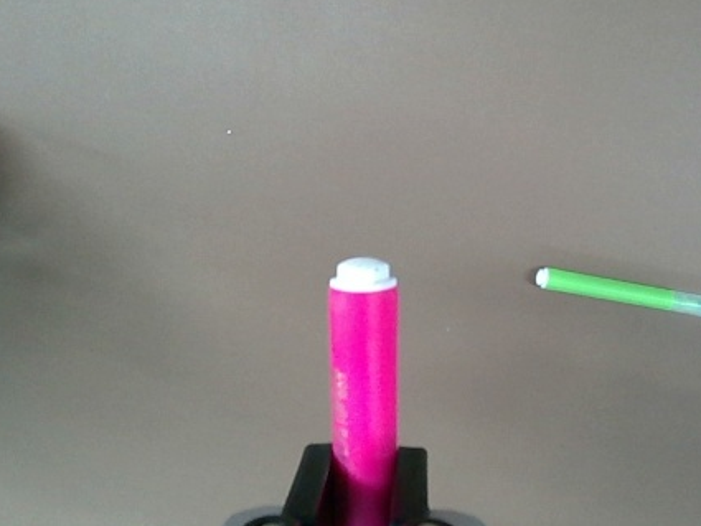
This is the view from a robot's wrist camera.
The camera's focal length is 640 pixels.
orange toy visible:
False
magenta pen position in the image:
363,385
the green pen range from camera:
0.443 m
